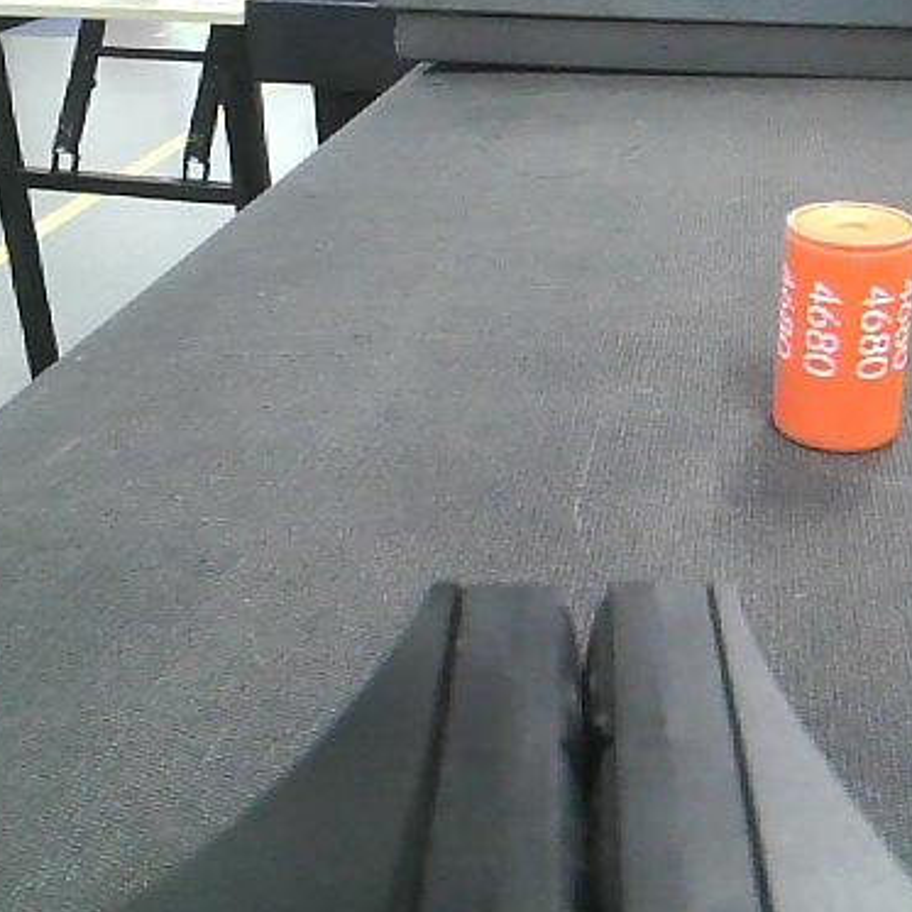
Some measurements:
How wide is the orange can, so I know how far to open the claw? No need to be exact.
About 45 mm, judging by the image.
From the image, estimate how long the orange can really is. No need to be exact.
About 88 mm, I think.
